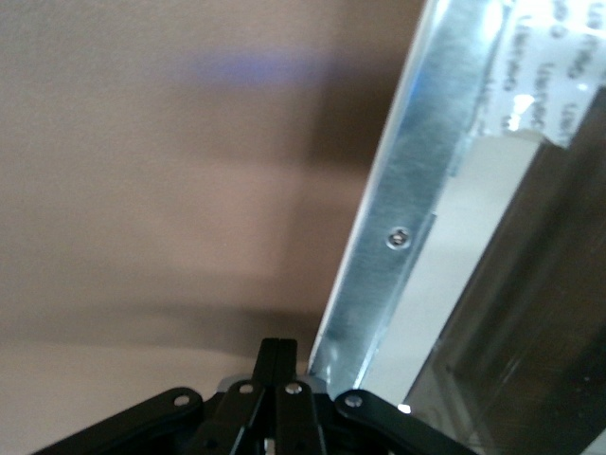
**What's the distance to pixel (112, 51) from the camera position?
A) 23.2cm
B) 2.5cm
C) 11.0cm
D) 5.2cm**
C

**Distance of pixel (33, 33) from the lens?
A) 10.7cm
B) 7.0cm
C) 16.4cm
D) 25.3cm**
A

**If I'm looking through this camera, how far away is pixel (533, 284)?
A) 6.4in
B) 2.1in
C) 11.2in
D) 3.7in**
A

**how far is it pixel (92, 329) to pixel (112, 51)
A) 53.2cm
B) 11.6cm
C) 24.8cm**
B

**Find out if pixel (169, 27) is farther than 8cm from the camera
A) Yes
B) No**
A

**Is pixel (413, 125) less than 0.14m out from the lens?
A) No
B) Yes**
B

